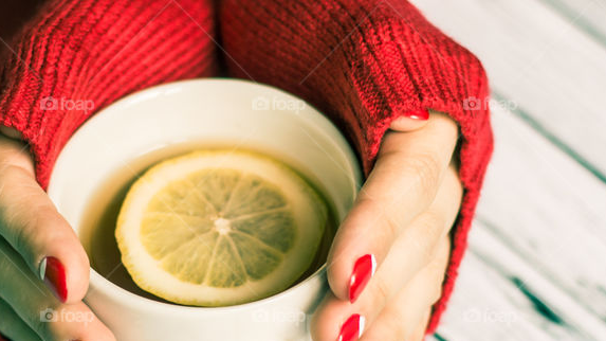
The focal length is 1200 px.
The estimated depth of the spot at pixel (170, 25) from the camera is 41 centimeters.
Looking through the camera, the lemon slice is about 34 centimeters away.
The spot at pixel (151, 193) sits 35 centimeters from the camera.
